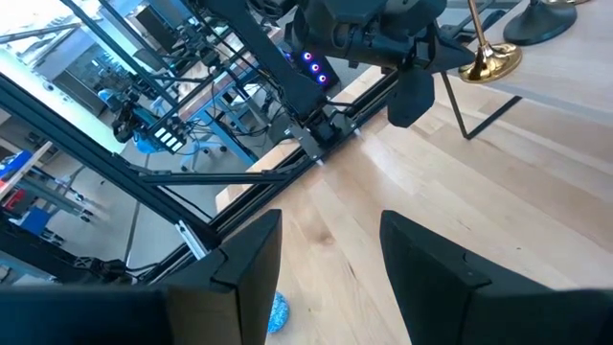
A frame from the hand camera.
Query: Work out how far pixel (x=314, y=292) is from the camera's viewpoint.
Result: 0.49 m
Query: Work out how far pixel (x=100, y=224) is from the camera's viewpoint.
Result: 4.02 m
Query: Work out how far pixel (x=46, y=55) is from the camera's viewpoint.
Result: 3.95 m
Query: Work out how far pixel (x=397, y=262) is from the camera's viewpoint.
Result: 0.09 m
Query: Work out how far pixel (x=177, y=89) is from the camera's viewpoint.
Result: 2.18 m
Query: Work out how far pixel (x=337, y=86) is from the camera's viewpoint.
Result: 2.76 m
